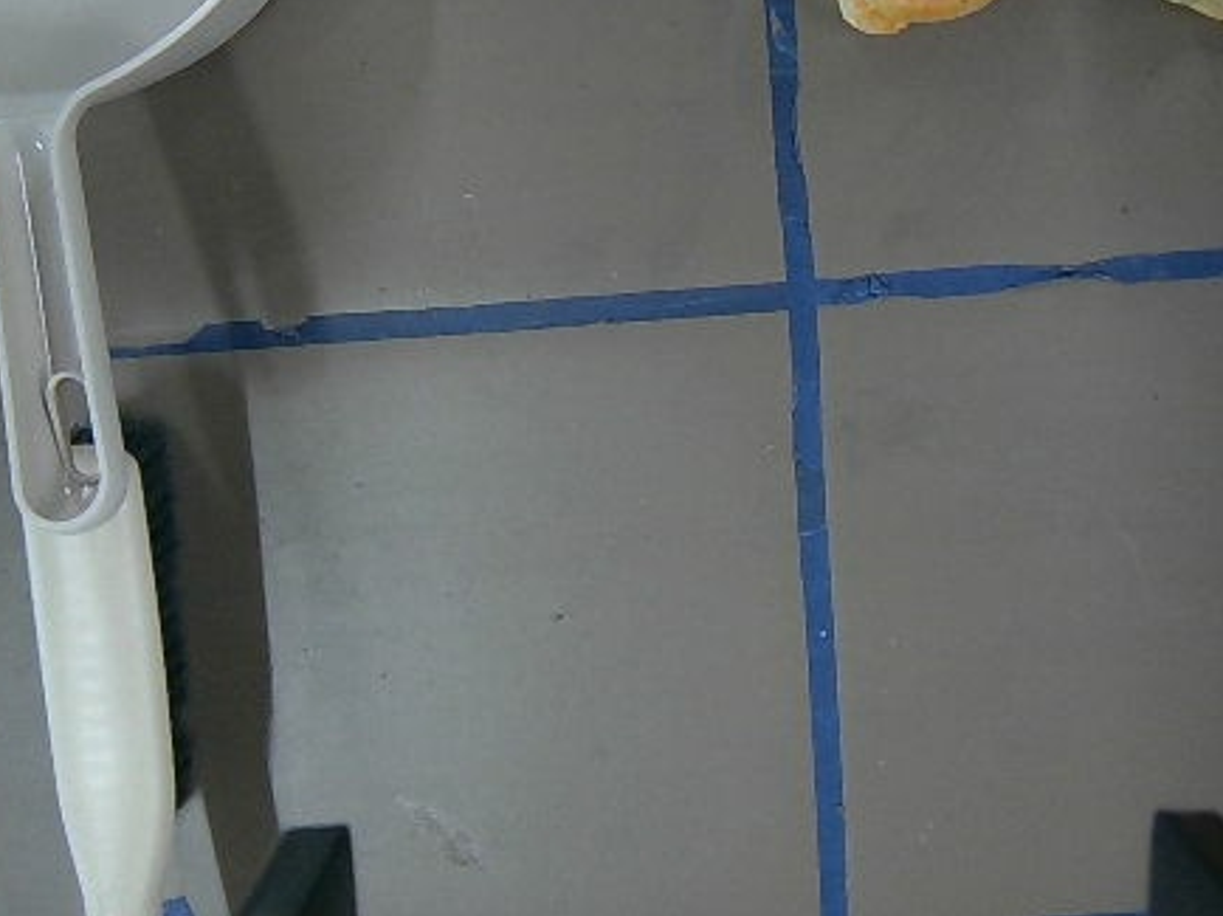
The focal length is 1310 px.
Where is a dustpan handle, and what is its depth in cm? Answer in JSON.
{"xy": [23, 164], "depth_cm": 39.8}
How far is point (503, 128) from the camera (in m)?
0.455
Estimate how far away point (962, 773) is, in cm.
47.3
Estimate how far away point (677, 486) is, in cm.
46.6
